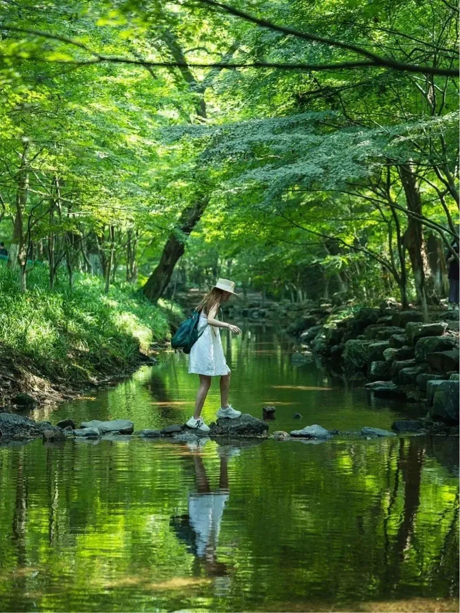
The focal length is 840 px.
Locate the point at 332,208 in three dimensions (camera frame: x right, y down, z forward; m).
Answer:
(2.93, -2.80, 23.89)

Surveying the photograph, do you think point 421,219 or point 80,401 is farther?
point 421,219

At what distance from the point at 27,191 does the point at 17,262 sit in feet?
10.9

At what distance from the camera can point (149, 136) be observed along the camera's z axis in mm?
18922

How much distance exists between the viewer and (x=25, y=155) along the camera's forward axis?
14719mm

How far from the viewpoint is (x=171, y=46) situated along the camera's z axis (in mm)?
17781

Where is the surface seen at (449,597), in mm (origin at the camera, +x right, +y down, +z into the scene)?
(1118, 1482, 4266)

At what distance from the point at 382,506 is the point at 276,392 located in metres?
8.74

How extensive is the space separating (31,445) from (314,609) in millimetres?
5552

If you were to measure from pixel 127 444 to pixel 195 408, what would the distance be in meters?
1.42

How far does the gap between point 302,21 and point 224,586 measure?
34.1 ft

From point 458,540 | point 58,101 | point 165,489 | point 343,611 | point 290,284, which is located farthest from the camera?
point 290,284

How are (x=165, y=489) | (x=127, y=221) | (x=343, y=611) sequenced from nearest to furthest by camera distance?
(x=343, y=611), (x=165, y=489), (x=127, y=221)

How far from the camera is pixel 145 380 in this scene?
17.0 metres

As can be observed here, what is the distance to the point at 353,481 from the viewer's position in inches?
282

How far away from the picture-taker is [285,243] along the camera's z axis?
100 ft

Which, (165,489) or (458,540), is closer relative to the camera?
(458,540)

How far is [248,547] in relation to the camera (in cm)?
514

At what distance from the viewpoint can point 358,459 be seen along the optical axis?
832 cm

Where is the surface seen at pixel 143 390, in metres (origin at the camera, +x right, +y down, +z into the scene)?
(-1.56, 1.52, 15.19)

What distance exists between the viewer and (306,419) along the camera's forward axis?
11500mm

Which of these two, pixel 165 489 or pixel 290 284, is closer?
pixel 165 489

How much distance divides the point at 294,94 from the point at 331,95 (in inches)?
43.3
